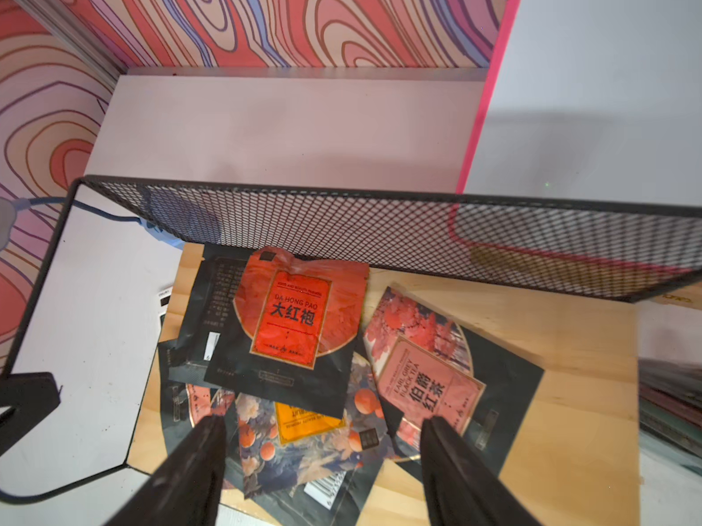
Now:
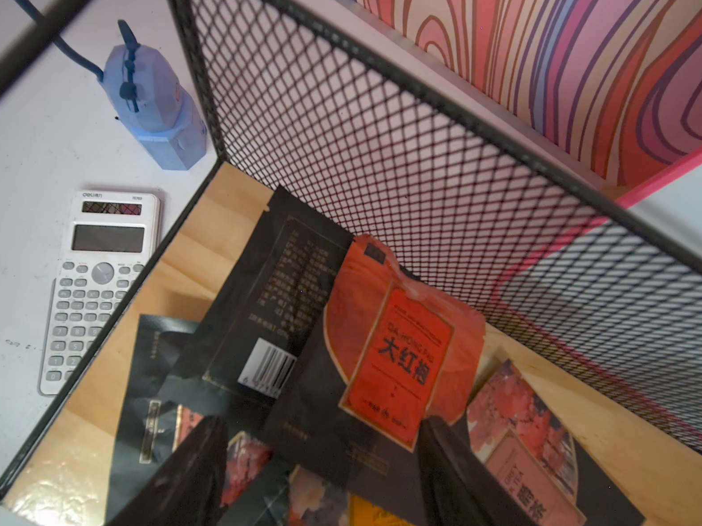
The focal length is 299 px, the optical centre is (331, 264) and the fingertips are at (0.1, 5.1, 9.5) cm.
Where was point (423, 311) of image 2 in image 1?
[303, 278]
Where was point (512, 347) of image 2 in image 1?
[400, 277]
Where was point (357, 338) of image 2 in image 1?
[255, 310]
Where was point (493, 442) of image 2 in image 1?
[388, 349]
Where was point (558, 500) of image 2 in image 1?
[455, 376]
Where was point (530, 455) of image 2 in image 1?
[422, 350]
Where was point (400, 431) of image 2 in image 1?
[297, 358]
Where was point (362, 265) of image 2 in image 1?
[258, 267]
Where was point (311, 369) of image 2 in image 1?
[230, 337]
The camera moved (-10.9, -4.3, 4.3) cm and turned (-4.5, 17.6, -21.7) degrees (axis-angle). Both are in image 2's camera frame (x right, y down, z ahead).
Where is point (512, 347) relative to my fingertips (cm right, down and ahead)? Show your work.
Same point in image 1: (400, 277)
Lens distortion: small
Corrected for the turn = (400, 277) rotated by (4.5, -17.6, 21.7) degrees = (304, 261)
Parallax in x = 304 − 512 = -208 px
Pixels from centre = 304 − 331 = -27 px
Depth = (focal length × move right − pixels from centre × move ahead) ÷ parallax = (299 × (-10.9) − (-27) × 4.3) ÷ (-208) = (-3259.1 − (-116.1)) ÷ (-208) = -3143 ÷ (-208) = 15.1 cm
Right of the camera ≈ 9.2 cm
Down from the camera ≈ 3.9 cm
Offset = (right, down, depth) − fingertips = (9.2, 3.9, 15.1) − (0.1, 5.1, 9.5) = (9.1, -1.2, 5.6) cm
If I closed now, would that point be between the fingertips? no
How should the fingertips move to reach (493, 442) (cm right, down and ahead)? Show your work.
Same point in image 1: (388, 349)
Lens distortion: small
Corrected for the turn = (388, 349) rotated by (4.5, -17.6, 21.7) degrees = (267, 322)
Parallax in x = 267 − 493 = -226 px
Pixels from centre = 267 − 331 = -64 px
Depth = (focal length × move right − pixels from centre × move ahead) ÷ parallax = (299 × (-10.9) − (-64) × 4.3) ÷ (-226) = (-3259.1 − (-275.2)) ÷ (-226) = -2983.9 ÷ (-226) = 13.2 cm
Right of the camera ≈ 7.2 cm
Down from the camera ≈ 7.4 cm
Offset = (right, down, depth) − fingertips = (7.2, 7.4, 13.2) − (0.1, 5.1, 9.5) = (7.1, 2.3, 3.7) cm
If I closed now, would that point be between the fingertips? no
